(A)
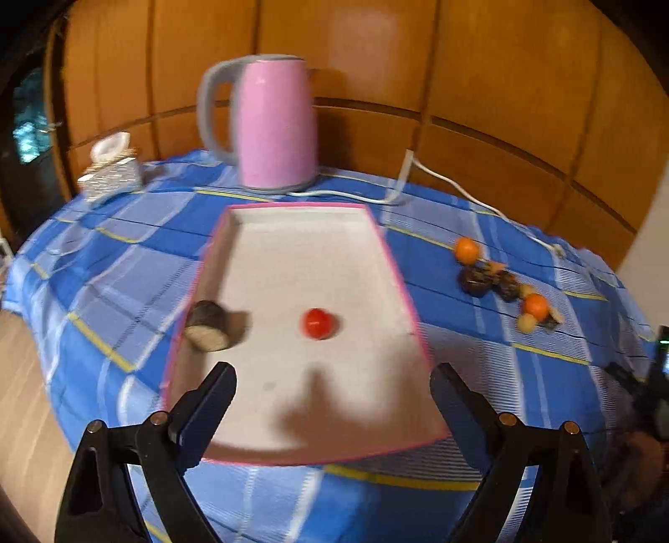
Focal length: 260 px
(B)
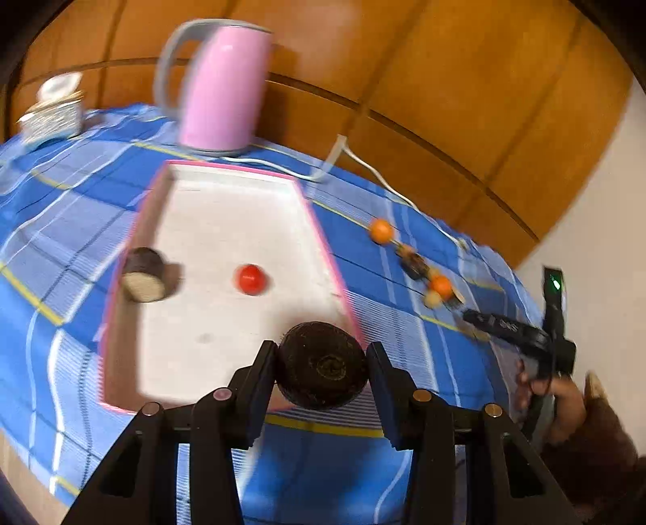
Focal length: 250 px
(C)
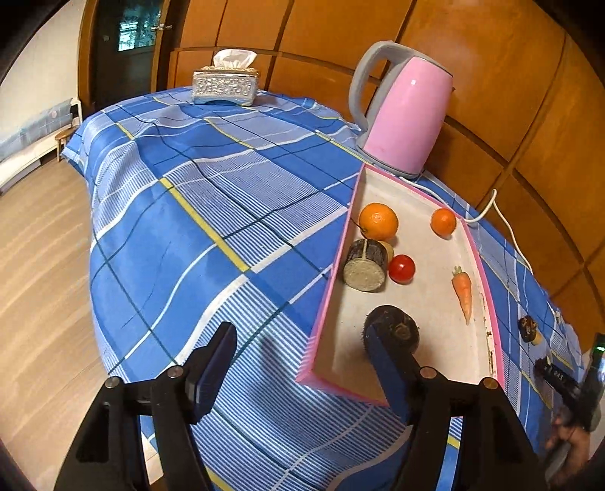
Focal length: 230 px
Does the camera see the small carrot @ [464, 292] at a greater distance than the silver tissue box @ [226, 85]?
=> no
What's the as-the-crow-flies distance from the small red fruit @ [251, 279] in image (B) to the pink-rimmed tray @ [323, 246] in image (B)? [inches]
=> around 3.5 in
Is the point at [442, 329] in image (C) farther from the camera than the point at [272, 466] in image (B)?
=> yes
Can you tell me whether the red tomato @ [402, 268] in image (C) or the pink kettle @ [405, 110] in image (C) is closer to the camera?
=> the red tomato
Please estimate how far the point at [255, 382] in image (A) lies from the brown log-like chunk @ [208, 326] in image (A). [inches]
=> around 2.2 in
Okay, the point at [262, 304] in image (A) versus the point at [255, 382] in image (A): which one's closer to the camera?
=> the point at [255, 382] in image (A)
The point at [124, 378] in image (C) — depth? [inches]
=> around 5.8 in
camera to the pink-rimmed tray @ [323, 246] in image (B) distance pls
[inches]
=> around 10.0 in
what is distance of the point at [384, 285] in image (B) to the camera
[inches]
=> around 12.4 in
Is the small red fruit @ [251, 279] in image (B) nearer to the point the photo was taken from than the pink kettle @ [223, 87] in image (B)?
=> yes
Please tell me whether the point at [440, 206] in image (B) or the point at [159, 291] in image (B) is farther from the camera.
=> the point at [440, 206] in image (B)
